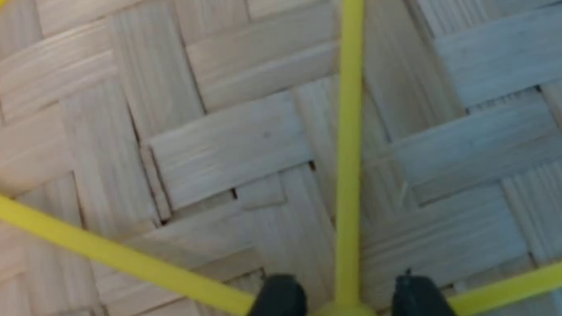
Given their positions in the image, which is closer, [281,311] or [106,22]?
[281,311]

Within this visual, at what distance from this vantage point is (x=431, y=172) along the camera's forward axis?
0.112 metres

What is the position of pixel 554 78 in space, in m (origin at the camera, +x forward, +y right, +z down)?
(0.114, 0.044, -0.013)

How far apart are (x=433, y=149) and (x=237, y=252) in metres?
0.034

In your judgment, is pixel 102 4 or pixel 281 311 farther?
pixel 102 4

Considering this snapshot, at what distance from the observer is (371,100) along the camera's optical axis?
0.117 metres

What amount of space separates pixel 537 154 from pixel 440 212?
0.018 m

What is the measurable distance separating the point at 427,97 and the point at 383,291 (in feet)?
0.103

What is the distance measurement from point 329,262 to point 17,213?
4.9 centimetres

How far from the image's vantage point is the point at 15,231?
118 mm

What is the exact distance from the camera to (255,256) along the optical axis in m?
0.113

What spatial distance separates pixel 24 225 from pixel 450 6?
0.076m

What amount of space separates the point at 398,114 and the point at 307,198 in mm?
20

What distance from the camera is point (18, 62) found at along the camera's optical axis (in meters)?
0.124

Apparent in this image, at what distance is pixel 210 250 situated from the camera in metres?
0.114

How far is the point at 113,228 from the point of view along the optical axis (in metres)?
0.116

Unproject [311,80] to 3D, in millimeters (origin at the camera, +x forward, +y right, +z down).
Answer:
(119, 5, -13)

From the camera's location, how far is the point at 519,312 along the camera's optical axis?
0.106 meters

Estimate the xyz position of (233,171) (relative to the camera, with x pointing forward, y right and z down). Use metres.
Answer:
(0.116, -0.007, 0.002)

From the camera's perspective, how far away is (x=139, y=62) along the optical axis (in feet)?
0.395
